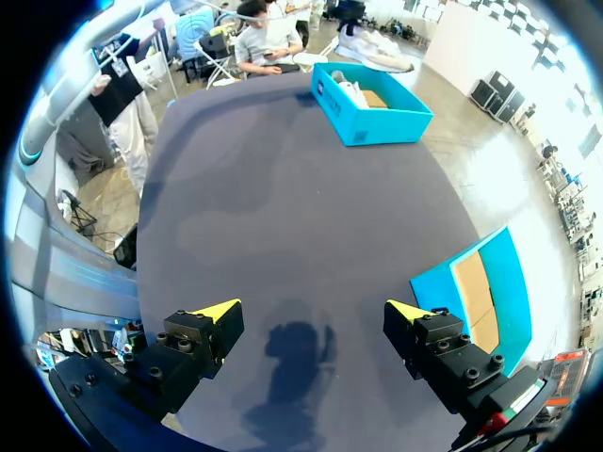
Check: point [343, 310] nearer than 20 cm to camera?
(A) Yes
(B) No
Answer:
B
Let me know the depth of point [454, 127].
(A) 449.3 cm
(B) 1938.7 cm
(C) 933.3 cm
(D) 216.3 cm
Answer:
D
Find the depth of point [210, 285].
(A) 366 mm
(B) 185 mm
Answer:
A
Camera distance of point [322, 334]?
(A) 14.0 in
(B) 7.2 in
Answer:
A
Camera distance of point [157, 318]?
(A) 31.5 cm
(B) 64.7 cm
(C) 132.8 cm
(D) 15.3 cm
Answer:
A
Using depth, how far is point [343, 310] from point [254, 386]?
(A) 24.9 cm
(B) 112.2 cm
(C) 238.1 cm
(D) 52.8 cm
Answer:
A
